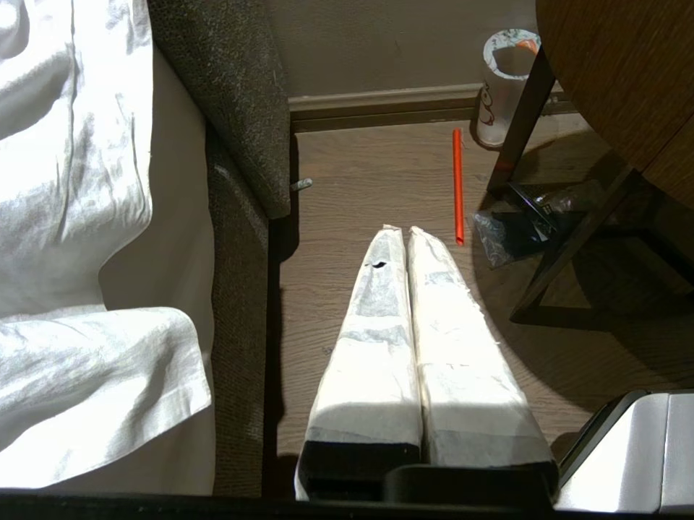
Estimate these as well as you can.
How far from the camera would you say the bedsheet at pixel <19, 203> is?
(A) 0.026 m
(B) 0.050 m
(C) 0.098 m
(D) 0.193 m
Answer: D
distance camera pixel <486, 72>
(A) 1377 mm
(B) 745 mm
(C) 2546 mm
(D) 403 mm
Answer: B
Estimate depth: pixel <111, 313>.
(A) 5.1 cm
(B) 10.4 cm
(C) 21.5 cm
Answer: C
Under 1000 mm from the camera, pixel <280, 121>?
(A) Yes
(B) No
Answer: A
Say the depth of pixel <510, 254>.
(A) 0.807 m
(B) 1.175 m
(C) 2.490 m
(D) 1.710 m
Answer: A
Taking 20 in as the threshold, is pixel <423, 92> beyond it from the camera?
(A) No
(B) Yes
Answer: B
